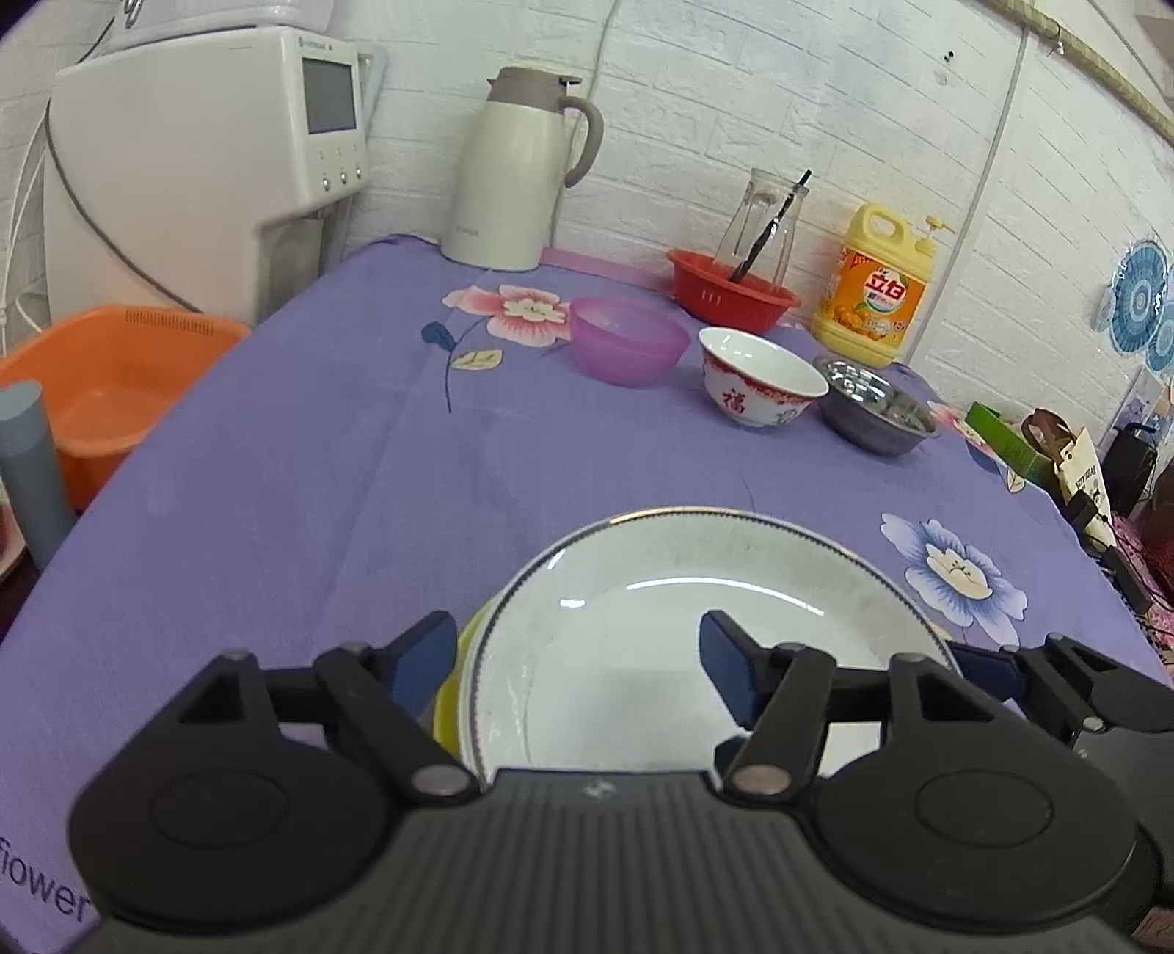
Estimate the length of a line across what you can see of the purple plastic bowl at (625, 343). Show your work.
Physical size ≈ 8.9 cm
Opposite edges: (571, 339), (687, 347)
Apparent size = sqrt((687 - 571)^2 + (347 - 339)^2) = 116 px
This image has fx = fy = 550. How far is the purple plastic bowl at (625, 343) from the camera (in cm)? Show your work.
Distance = focal length * physical size / apparent size = 550 * 8.9 / 116 = 42.2 cm
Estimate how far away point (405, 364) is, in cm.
36.1
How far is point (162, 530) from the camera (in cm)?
18.5
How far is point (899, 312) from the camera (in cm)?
70.5
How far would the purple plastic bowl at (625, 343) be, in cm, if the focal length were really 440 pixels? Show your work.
Distance = focal length * physical size / apparent size = 440 * 8.9 / 116 = 33.8 cm
